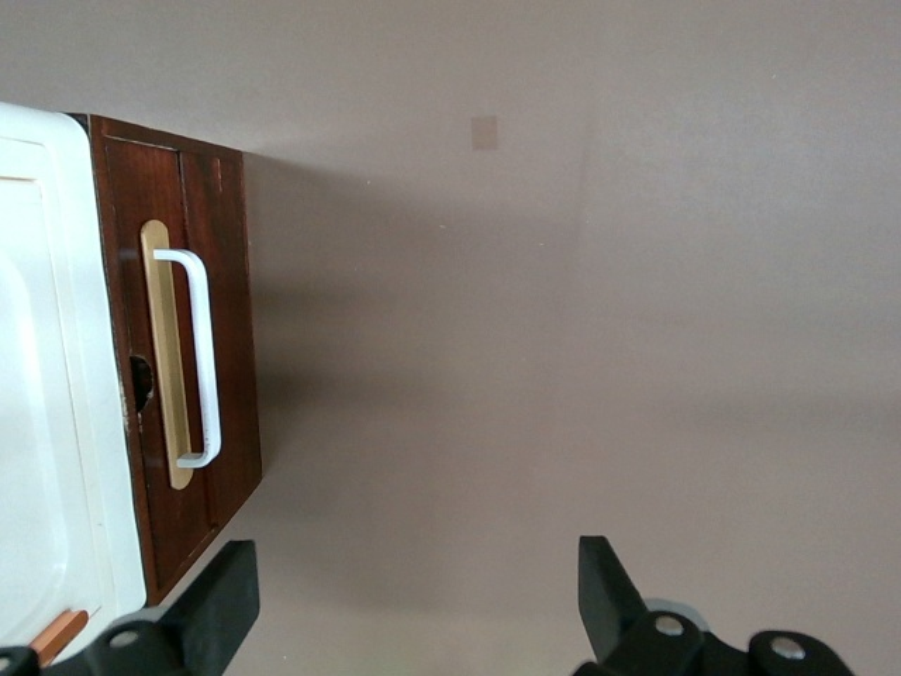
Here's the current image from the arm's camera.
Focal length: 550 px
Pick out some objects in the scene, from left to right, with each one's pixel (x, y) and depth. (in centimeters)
- white plastic tray: [69, 541], 32.8 cm
- dark brown wooden cabinet: [196, 188], 44.1 cm

